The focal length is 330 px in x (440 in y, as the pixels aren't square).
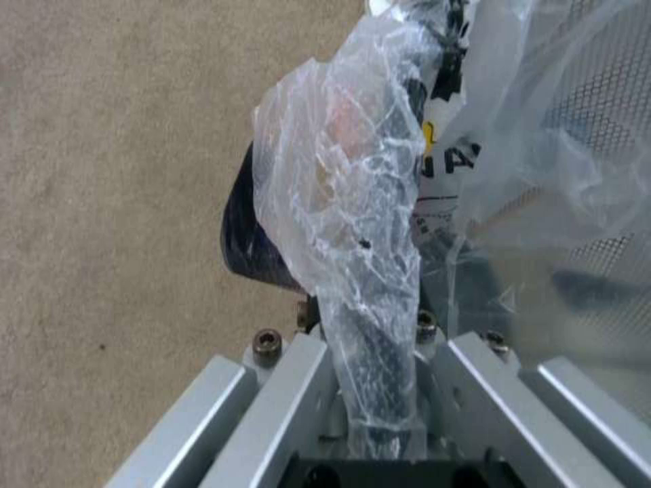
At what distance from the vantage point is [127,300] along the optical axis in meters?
0.426

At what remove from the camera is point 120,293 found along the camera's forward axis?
1.398ft

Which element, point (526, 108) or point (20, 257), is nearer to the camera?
point (526, 108)

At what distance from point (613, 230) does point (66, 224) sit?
0.578 metres

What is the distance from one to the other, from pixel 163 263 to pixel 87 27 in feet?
1.048

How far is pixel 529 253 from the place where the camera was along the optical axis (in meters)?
0.247

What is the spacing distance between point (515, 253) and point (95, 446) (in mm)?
471

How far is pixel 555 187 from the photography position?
21.8cm

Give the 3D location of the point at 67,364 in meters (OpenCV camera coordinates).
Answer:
(-0.315, 0.109, 0.397)

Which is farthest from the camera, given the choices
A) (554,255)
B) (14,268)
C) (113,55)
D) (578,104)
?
(113,55)

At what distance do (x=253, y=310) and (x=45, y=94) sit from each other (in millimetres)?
394

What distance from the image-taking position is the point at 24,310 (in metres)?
0.405

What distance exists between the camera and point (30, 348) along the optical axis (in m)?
0.396

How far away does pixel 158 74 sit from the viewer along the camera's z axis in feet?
1.675

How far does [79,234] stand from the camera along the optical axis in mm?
435

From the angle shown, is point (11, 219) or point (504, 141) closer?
point (504, 141)

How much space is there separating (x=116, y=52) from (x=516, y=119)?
0.565 m

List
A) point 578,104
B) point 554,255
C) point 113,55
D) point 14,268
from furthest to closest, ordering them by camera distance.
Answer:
1. point 113,55
2. point 14,268
3. point 554,255
4. point 578,104

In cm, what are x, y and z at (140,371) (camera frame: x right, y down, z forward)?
(-23.4, 11.9, 41.1)

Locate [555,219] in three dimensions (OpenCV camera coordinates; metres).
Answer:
(0.158, -0.014, 0.227)

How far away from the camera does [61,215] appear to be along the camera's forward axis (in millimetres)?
440

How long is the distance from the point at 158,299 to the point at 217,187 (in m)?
0.143
